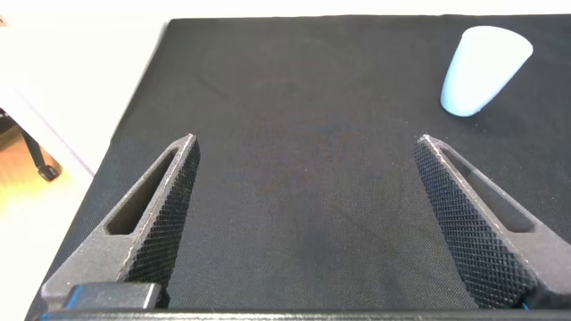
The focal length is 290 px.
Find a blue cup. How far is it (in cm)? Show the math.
Location: (483, 66)
Edge pixels: (456, 49), (502, 88)
Apparent size = √((502 − 456)² + (88 − 49)²) = 60 px
Actual size ≈ 7.5 cm
Depth = focal length × actual size ÷ apparent size = 290 × 7.5 ÷ 60 = 36.2 cm
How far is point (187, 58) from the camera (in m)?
0.513
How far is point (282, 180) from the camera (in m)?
0.349
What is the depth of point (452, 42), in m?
0.539
